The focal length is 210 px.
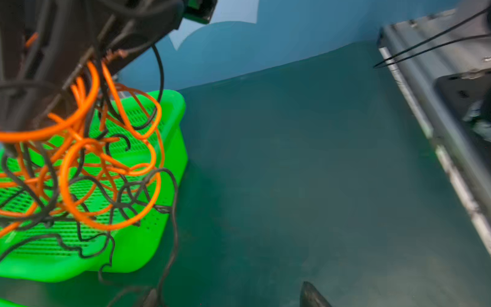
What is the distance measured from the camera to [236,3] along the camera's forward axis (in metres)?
0.462

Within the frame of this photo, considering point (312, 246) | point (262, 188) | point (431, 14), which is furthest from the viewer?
point (431, 14)

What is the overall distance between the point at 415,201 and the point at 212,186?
22.5 centimetres

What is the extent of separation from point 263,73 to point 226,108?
12.9 centimetres

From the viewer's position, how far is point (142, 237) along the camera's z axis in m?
0.214

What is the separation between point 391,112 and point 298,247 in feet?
0.732

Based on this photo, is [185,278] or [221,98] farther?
[221,98]

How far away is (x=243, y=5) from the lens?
0.462 metres

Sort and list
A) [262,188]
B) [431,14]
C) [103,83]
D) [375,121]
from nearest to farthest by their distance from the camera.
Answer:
1. [103,83]
2. [262,188]
3. [375,121]
4. [431,14]

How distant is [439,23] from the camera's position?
1.371ft

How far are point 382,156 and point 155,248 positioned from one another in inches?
11.36

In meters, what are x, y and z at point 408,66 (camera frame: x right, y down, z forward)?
(0.254, -0.126, 0.361)

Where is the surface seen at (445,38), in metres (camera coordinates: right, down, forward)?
(0.320, -0.172, 0.383)

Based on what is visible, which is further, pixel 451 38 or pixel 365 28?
pixel 365 28

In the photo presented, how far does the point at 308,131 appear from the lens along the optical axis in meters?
0.314

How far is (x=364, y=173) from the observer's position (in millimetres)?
248

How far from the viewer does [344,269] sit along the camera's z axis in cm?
18.5

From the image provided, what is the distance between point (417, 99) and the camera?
313mm

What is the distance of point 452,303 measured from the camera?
15.8 cm

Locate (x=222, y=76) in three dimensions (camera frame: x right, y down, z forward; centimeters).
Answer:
(-6.4, -18.8, 56.2)

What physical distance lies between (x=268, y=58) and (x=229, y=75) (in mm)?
104

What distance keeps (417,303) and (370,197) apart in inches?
3.61
